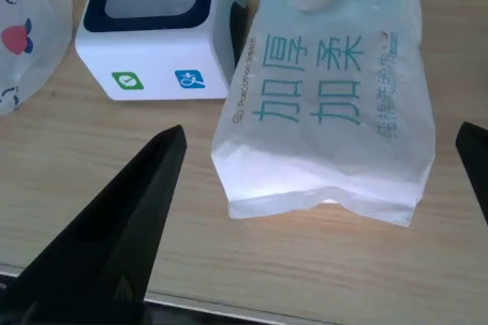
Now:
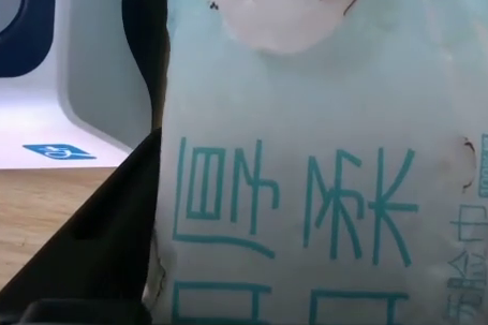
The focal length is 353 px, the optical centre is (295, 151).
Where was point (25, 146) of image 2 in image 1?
[175, 71]
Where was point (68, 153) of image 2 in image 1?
[192, 81]
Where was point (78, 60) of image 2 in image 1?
[216, 24]
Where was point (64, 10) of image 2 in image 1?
[214, 4]
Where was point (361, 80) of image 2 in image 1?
[338, 15]
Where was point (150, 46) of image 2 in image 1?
[237, 38]
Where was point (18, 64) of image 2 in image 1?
[192, 23]
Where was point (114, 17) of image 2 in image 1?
[227, 16]
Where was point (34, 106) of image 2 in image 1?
[196, 40]
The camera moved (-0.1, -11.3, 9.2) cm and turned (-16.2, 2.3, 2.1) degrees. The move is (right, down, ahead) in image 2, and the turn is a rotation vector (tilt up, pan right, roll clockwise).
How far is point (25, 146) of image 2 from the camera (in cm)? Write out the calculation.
Match in image 1: (175, 71)
Lens distortion: small
Without the rotation = (175, 71) rotated by (16.2, -2.3, -2.1) degrees = (139, -41)
Disparity in y = -41 - 146 = -187 px
Pixels from centre = -41 - 151 = -192 px
Depth = (focal length * move down - pixels from centre * move ahead) / disparity = (353 * (-11.3) - (-192) * 9.2) / (-187) = (-3988.9 - (-1766.4)) / (-187) = -2222.5 / (-187) = 11.9 cm
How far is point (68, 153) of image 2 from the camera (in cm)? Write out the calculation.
Match in image 1: (192, 81)
Lens distortion: small
Without the rotation = (192, 81) rotated by (16.2, -2.3, -2.1) degrees = (160, -29)
Disparity in y = -29 - 153 = -182 px
Pixels from centre = -29 - 151 = -180 px
Depth = (focal length * move down - pixels from centre * move ahead) / disparity = (353 * (-11.3) - (-180) * 9.2) / (-182) = (-3988.9 - (-1656)) / (-182) = -2332.9 / (-182) = 12.8 cm
